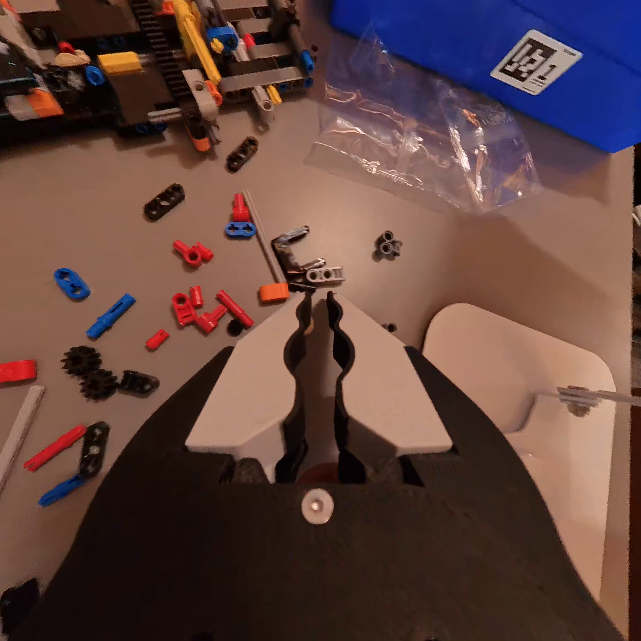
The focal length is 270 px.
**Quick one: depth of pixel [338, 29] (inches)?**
around 7.0 in

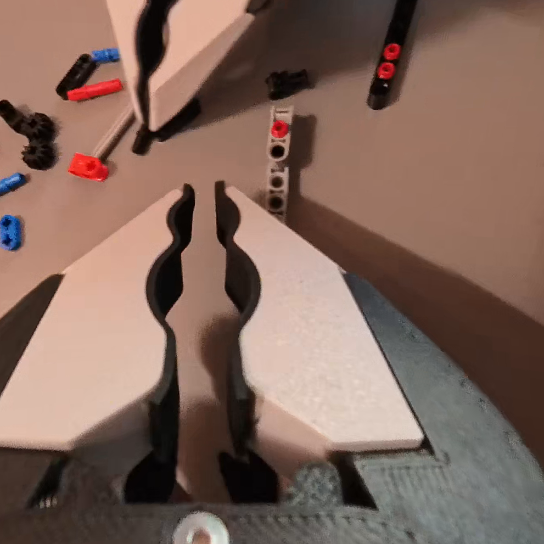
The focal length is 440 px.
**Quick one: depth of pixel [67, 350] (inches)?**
around 2.9 in

